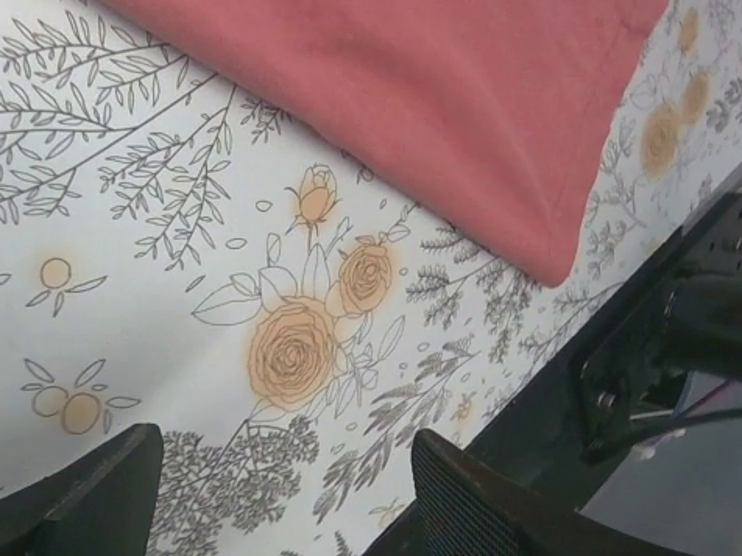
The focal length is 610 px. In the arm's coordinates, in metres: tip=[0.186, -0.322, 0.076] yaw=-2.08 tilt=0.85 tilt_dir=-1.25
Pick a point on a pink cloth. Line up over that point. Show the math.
Pink cloth: pixel (477, 95)
Going straight down, the gripper lands at: (170, 382)
Gap right in the image ≈ 0.127 m
Gap up in the image ≈ 0.094 m
Image right, in the arm's axes = (cos(yaw), sin(yaw)) = (cos(-2.08), sin(-2.08)) = (-0.487, -0.873)
Image up, in the arm's axes = (-sin(yaw), cos(yaw)) = (0.873, -0.487)
Move = gap right × image right + gap up × image up = 0.127 × (-0.487, -0.873) + 0.094 × (0.873, -0.487) = (0.020, -0.157) m
Goal = tip + move = (0.186, -0.322) + (0.020, -0.157) = (0.206, -0.479) m
Length of the move = √(0.020² + (-0.157)²) = 0.158 m
Lined up to begin with (within 0.02 m)? 0.158 ≥ 0.02, so no
